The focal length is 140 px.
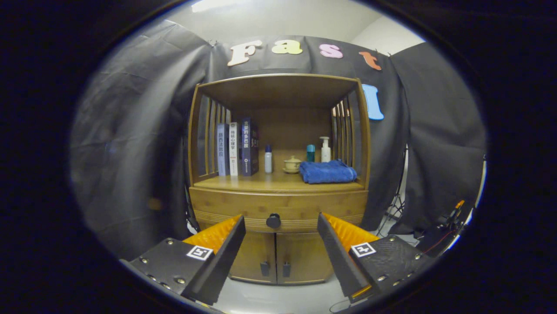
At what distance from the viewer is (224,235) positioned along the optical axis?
0.098m

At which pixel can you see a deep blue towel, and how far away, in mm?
[327, 172], 426 mm

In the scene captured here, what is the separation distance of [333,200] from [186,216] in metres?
0.911

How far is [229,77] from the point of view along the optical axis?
78.2cm

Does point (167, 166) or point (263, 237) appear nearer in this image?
point (263, 237)

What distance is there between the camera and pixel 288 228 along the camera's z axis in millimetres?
367

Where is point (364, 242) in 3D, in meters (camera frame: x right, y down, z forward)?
(0.060, 0.066, 0.075)

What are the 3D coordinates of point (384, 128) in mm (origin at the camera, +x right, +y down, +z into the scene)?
(704, -268, 758)

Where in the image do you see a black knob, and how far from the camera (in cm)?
[273,220], 33.7 cm

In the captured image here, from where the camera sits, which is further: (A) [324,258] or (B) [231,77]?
(B) [231,77]

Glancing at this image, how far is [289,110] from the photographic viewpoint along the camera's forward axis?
0.701 meters

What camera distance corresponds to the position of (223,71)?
778 millimetres

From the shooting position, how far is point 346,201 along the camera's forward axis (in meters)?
0.356

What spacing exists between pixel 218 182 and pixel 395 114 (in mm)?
1190

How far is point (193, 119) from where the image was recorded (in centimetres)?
37.4

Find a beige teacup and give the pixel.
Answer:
(292, 165)

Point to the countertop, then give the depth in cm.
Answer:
[260, 183], 44.9 cm

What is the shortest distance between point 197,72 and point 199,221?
1.063 meters

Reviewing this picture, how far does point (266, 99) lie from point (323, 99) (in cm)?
24.9

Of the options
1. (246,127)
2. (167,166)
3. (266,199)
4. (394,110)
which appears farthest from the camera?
(394,110)

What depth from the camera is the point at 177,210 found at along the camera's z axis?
660 millimetres
